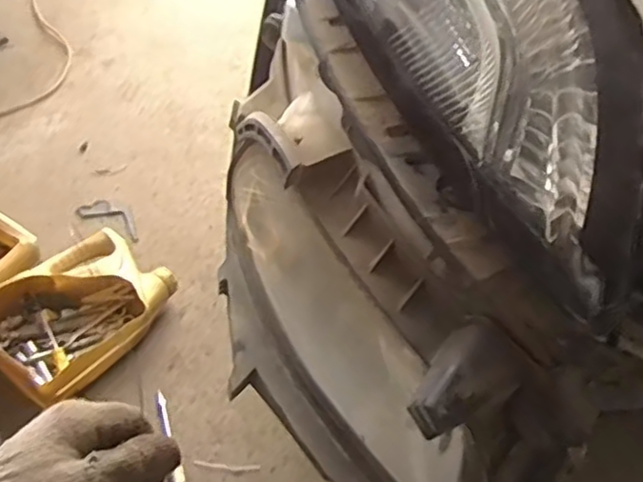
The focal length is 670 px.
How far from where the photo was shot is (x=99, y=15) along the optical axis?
173.1 cm

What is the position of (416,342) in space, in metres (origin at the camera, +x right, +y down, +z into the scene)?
(0.041, 0.044, 0.293)

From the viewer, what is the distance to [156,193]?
4.475 ft

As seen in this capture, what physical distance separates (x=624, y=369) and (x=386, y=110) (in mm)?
135

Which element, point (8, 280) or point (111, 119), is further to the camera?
point (111, 119)

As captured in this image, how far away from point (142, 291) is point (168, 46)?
2.650ft

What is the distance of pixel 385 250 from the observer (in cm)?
31.8

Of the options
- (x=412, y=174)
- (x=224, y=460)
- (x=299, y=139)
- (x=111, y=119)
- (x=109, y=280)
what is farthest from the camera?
(x=111, y=119)

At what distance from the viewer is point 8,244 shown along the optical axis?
123.4 centimetres

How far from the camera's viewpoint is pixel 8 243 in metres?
1.234

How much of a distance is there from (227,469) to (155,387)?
0.579ft

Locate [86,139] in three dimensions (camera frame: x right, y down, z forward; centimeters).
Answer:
(-51.9, -22.4, 146.2)

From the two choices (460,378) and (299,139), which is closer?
(460,378)

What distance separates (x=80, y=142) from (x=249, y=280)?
1.139m

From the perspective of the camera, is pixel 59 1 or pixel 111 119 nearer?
pixel 111 119

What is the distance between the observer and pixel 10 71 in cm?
155.6

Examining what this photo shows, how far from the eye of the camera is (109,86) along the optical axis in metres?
1.594

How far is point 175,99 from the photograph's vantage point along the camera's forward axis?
5.111 feet

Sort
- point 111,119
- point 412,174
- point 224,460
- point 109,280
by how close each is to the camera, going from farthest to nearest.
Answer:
point 111,119 → point 109,280 → point 224,460 → point 412,174

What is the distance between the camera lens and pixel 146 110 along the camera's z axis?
5.060 ft

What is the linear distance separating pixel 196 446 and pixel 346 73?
2.864 ft

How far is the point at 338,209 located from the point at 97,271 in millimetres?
868

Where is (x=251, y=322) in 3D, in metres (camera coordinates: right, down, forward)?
(-0.045, 0.052, 0.430)
